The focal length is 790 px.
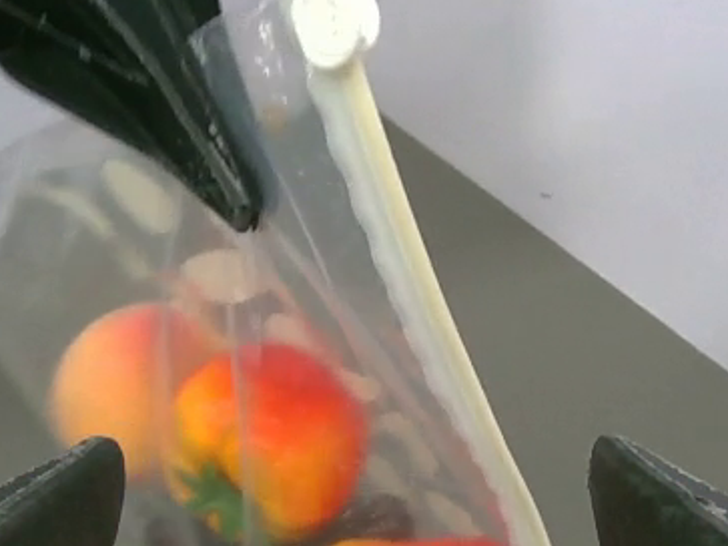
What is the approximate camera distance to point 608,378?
0.639 m

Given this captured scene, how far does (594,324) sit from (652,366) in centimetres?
6.3

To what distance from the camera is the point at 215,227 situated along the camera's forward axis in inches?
8.90

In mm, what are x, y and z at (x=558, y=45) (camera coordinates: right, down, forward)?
(176, -204, 727)

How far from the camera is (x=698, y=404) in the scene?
24.80 inches

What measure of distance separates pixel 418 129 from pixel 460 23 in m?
0.137

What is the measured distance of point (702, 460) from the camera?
58.1cm

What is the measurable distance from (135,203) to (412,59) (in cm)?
67.3

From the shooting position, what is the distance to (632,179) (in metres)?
0.702

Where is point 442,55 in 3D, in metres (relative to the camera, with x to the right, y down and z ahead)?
(0.082, -0.227, 0.848)

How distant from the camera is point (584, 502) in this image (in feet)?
1.754

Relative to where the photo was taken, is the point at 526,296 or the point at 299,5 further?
the point at 526,296

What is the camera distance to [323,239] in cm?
18.9

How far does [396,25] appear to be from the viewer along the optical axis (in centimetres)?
89.3

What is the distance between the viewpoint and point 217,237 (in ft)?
0.748

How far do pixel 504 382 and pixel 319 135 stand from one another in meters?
0.482

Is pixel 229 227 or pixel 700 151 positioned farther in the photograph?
pixel 700 151

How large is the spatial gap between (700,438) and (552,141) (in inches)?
12.33

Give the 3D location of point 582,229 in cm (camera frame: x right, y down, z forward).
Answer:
(21.1, -4.1, 76.2)

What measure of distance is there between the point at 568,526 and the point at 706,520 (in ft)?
1.484

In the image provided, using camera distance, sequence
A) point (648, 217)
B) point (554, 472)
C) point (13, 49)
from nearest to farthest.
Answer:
point (13, 49), point (554, 472), point (648, 217)

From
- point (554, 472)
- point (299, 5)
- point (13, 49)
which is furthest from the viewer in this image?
point (554, 472)

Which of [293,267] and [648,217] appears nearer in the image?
[293,267]
